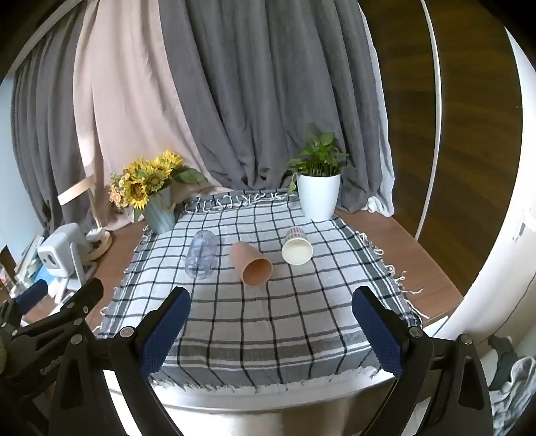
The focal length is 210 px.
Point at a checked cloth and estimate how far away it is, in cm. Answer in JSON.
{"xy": [291, 329], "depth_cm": 34.9}
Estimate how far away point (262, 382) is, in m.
0.344
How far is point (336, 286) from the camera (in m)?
0.425
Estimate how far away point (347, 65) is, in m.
0.433
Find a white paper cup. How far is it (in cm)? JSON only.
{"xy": [296, 250], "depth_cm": 48.8}
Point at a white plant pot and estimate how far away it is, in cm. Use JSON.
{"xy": [319, 193], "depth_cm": 59.5}
